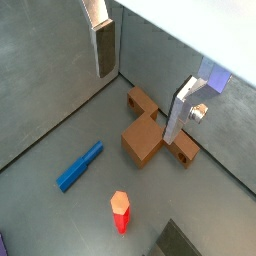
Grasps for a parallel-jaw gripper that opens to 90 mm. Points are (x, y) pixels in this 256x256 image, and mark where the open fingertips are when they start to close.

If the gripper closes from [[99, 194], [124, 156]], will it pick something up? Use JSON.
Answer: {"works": false, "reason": "misses"}

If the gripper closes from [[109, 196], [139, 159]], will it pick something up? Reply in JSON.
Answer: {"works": false, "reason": "slips"}

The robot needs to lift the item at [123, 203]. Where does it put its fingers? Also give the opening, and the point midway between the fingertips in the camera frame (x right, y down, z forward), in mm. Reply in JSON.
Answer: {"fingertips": [[103, 214], [135, 210]], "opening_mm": 43, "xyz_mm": [-7, 83, 209]}

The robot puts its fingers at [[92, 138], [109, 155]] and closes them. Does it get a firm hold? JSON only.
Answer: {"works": false, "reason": "off_balance"}

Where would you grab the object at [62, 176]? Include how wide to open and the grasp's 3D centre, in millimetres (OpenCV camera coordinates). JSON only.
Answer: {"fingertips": [[75, 155], [91, 176]], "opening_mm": 51, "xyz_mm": [-82, 55, 311]}

